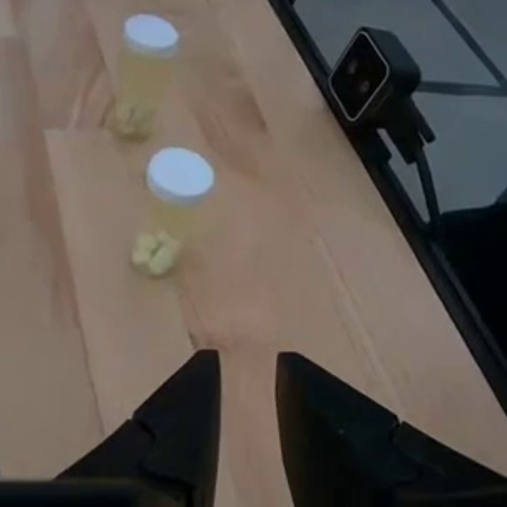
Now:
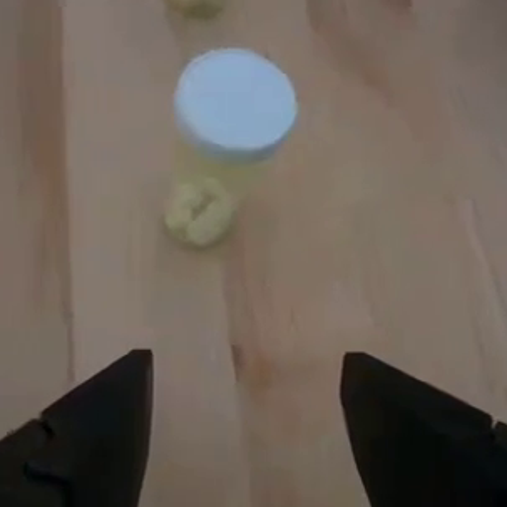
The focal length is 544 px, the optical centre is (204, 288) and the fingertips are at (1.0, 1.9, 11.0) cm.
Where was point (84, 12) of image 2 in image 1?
[59, 141]
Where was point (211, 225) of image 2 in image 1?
[165, 260]
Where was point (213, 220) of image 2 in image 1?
[166, 256]
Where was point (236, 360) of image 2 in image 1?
[194, 344]
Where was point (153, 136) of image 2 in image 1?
[115, 212]
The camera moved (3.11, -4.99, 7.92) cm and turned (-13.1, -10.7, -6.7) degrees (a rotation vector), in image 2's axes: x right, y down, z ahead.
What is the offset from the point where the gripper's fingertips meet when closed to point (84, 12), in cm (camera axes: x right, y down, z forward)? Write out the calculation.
In image 1: (59, 141)
Lens distortion: small
Without the rotation = (59, 141) rotated by (13.1, 10.7, 6.7) degrees = (182, -9)
Shift in x = 182 - 84 = 98 px
Pixels from centre = 182 - 204 = -22 px
Depth = (focal length · move right - pixels from centre · move ahead) / shift = (544 · 3.11 - (-22) · 7.92) / 98 = (1691.84 - (-174.24)) / 98 = 1866.08 / 98 = 19.0 cm
Right of the camera = (x - centre x) · depth / focal length = (84 - 204) · 19.0 / 544 = -4.2 cm
Down from the camera = (y - centre y) · depth / focal length = (12 - 288) · 19.0 / 544 = -9.6 cm
Offset = (right, down, depth) - fingertips = (-4.2, -9.6, 19.0) - (1.0, 1.9, 11.0) = (-5.2, -11.5, 8.0) cm
Is that point where the fingertips would close? no
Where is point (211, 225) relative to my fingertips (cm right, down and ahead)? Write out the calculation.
In image 1: (165, 260)
Lens distortion: small
Without the rotation = (165, 260) rotated by (13.1, 10.7, 6.7) degrees = (279, 132)
Shift in y = 132 - 225 = -93 px
Pixels from centre = 132 - 288 = -156 px
Depth = (focal length · move down - pixels from centre · move ahead) / shift = (544 · (-4.99) - (-156) · 7.92) / (-93) = (-2714.56 - (-1235.52)) / (-93) = -1479.04 / (-93) = 15.9 cm
Right of the camera = (x - centre x) · depth / focal length = (211 - 204) · 15.9 / 544 = 0.2 cm
Down from the camera = (y - centre y) · depth / focal length = (225 - 288) · 15.9 / 544 = -1.8 cm
Offset = (right, down, depth) - fingertips = (0.2, -1.8, 15.9) - (1.0, 1.9, 11.0) = (-0.8, -3.7, 4.9) cm
Is that point where the fingertips would close? no
